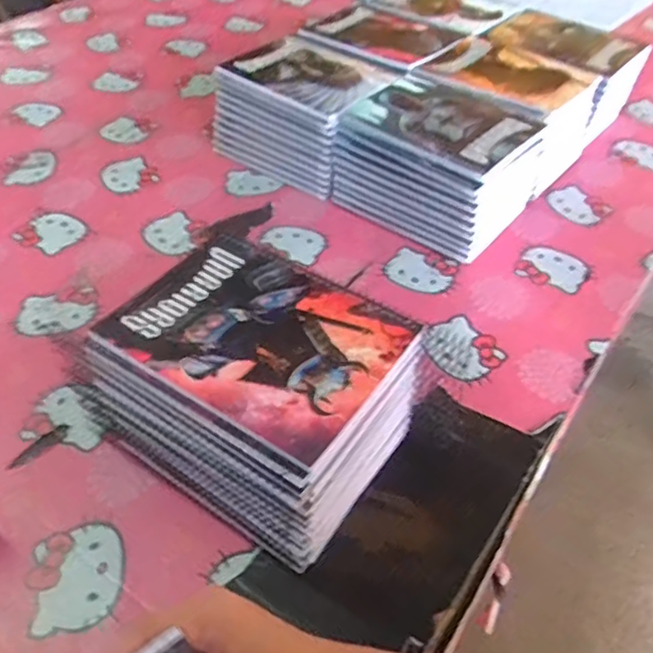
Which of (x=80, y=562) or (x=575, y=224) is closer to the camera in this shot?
(x=80, y=562)

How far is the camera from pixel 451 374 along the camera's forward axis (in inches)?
24.61

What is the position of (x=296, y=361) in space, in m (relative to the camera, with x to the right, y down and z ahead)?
(-0.021, 0.024, 0.439)

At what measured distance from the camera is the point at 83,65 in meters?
1.14

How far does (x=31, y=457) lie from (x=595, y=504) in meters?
1.44

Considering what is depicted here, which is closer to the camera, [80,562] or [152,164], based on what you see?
[80,562]

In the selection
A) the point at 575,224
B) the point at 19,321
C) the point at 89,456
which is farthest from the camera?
the point at 575,224

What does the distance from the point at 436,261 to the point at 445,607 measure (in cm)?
39.4

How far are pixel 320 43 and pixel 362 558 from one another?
0.69 metres

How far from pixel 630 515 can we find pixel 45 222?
1503mm

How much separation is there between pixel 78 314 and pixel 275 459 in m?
0.38

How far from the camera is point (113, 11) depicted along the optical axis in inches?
52.16

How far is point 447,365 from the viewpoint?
0.63m

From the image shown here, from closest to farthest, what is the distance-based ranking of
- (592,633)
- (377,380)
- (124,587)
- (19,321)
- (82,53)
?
(377,380) → (124,587) → (19,321) → (82,53) → (592,633)

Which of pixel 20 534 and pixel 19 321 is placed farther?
pixel 19 321

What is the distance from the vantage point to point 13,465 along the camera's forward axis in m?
0.55

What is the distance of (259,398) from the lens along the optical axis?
41.6cm

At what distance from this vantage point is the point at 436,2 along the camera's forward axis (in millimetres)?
1061

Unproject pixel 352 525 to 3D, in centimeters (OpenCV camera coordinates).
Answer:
(2.1, 16.2, 51.3)

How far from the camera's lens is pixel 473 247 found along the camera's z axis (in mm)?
728

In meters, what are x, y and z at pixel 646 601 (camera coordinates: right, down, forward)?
(0.727, 0.626, 1.433)

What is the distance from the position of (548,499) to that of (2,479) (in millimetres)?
1357

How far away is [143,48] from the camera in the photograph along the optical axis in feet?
3.83
